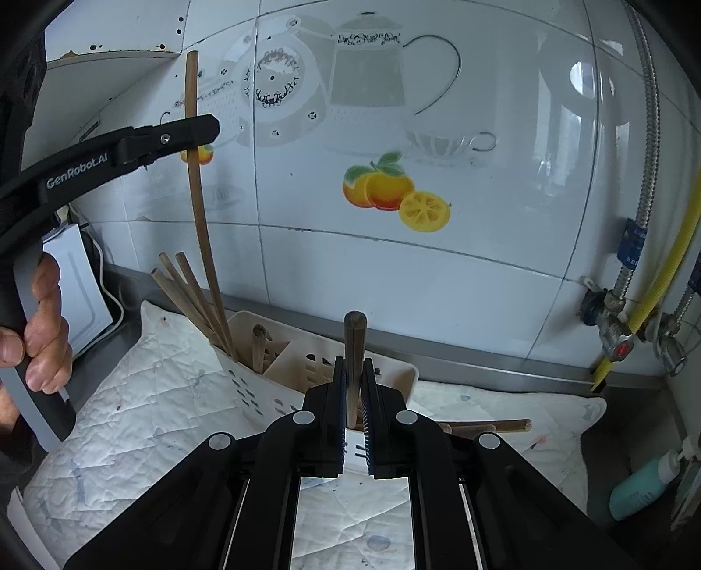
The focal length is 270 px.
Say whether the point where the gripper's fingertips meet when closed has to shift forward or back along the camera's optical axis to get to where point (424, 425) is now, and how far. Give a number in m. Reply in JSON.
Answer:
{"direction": "back", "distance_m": 0.054}

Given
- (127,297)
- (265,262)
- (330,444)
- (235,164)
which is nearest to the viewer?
(330,444)

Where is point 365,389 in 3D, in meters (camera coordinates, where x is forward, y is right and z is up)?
(0.099, 0.006, -0.035)

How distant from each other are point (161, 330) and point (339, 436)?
0.476 meters

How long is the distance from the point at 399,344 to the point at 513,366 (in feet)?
0.457

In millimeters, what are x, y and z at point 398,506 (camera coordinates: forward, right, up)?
(226, 53, -226)

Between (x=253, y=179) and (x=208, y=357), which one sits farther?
(x=208, y=357)

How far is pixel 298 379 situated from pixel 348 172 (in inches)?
8.43

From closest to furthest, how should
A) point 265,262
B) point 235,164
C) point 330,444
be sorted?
point 330,444
point 235,164
point 265,262

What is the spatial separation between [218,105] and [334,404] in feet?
1.027

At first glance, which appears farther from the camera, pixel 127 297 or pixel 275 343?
pixel 127 297

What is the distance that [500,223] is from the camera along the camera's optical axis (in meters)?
0.206

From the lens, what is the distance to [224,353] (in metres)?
0.234

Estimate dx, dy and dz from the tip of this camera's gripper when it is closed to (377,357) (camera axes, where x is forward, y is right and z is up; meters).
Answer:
(0.112, 0.024, -0.017)

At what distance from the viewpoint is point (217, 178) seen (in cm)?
26.6

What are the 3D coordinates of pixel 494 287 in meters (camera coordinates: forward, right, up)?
(0.239, 0.142, 0.011)

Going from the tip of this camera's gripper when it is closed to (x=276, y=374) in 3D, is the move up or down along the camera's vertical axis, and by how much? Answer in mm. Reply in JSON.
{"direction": "down", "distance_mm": 36}

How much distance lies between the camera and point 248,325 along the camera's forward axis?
0.278 metres

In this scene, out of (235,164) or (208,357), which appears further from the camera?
(208,357)

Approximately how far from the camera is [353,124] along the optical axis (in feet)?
0.657

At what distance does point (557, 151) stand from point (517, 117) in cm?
4.6

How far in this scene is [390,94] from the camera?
0.177m

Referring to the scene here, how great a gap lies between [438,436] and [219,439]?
0.065 m

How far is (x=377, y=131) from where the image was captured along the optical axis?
0.198 meters

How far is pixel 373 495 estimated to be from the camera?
0.239 meters

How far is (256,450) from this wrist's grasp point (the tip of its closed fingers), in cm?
6.7

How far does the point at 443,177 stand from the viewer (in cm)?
20.4
